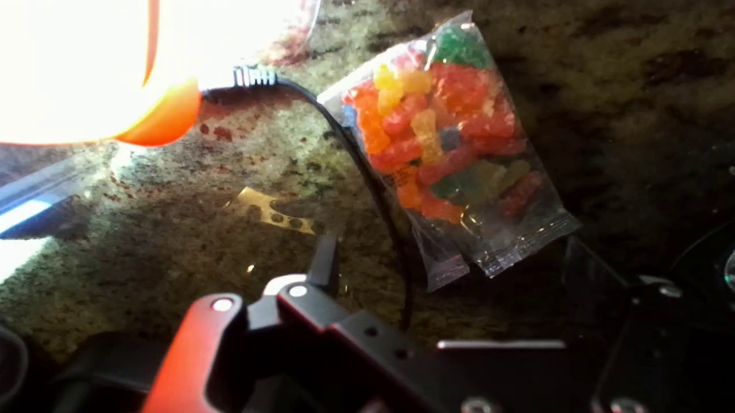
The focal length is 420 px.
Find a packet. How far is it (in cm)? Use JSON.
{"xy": [422, 102], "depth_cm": 20.8}
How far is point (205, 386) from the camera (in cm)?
8.1
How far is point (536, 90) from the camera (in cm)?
22.5
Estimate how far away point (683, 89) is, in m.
0.22
